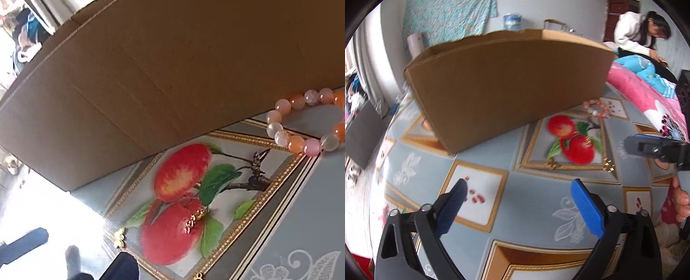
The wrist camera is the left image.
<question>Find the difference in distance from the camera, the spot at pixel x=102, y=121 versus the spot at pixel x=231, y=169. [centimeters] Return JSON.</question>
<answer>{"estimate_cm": 3.1}</answer>
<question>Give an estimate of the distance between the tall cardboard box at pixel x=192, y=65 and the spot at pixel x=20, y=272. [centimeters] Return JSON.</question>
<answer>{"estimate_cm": 28.5}</answer>
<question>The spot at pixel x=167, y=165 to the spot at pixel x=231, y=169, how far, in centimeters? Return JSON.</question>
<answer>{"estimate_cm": 5.5}</answer>
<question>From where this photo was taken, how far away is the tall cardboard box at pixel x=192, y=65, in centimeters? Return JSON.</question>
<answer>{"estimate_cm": 15.7}</answer>
